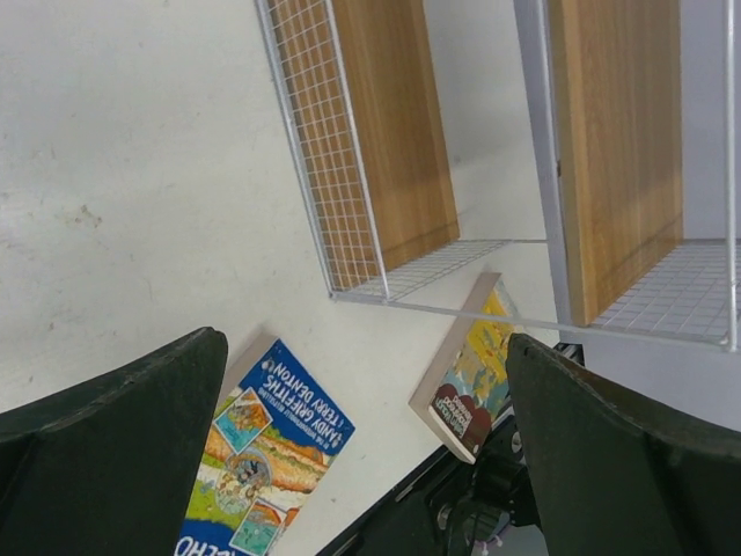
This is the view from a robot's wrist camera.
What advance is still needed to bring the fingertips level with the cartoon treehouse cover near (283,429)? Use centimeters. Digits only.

8.6

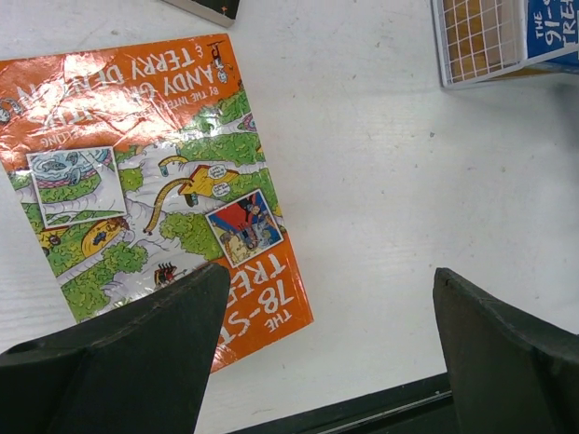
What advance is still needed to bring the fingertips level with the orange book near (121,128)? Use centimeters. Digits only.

9.7

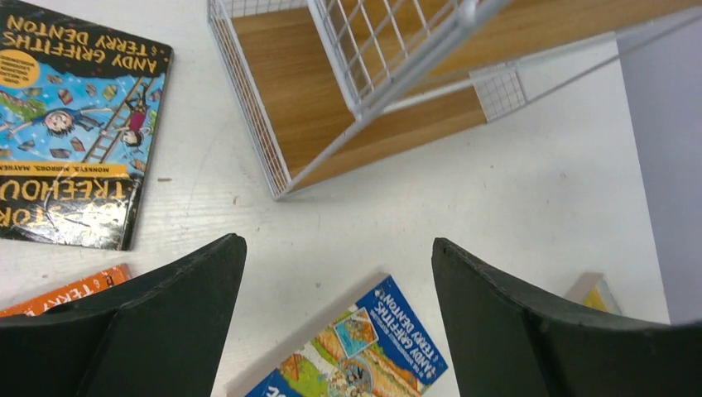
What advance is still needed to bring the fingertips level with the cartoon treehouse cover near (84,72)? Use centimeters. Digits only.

20.1

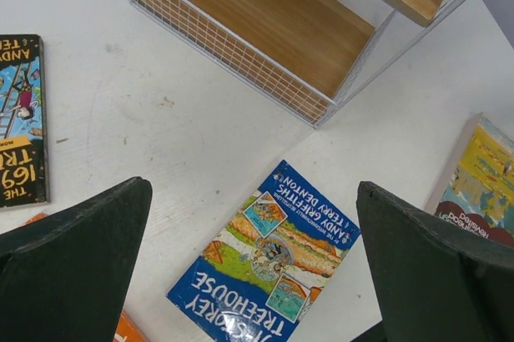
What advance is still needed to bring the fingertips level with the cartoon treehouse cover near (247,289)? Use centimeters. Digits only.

4.2

